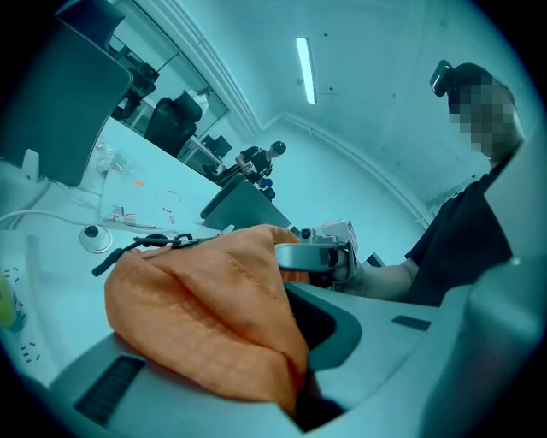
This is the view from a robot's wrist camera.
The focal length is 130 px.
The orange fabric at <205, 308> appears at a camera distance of 0.056 m.
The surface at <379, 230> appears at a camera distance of 1.937 m.
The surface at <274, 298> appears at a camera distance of 0.073 m.
